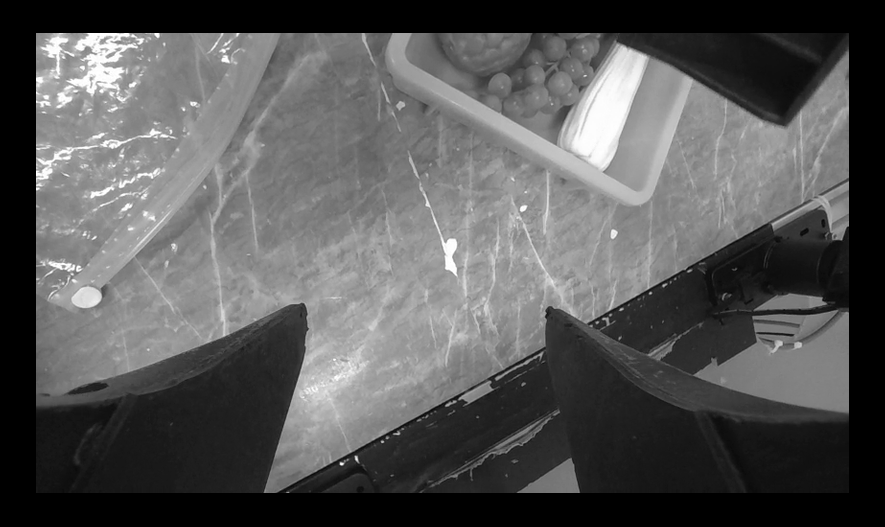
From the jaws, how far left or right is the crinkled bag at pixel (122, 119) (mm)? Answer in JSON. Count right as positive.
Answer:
{"right_mm": -217}
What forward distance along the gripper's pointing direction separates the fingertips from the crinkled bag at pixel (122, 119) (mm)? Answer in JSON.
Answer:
{"result_mm": 175}
